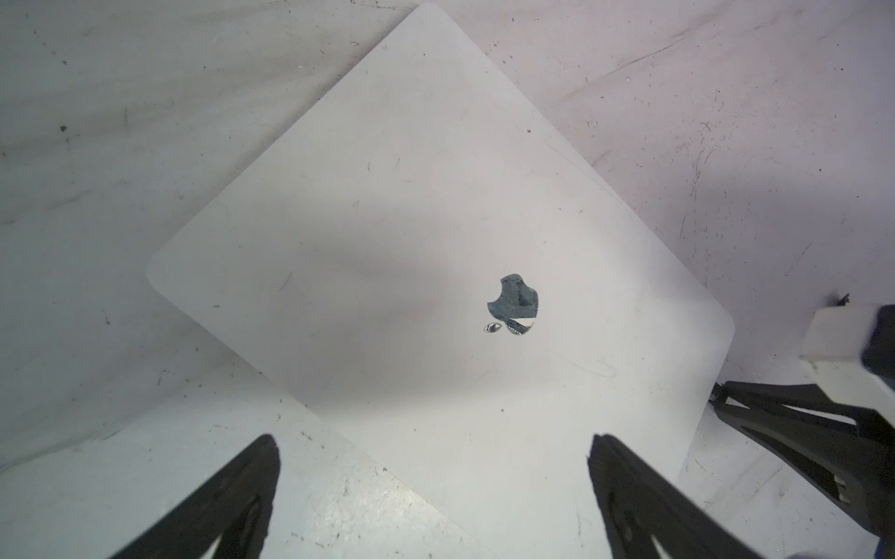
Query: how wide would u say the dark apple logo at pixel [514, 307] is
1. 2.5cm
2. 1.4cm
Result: 1
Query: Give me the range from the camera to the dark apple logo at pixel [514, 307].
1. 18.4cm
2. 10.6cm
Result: 1
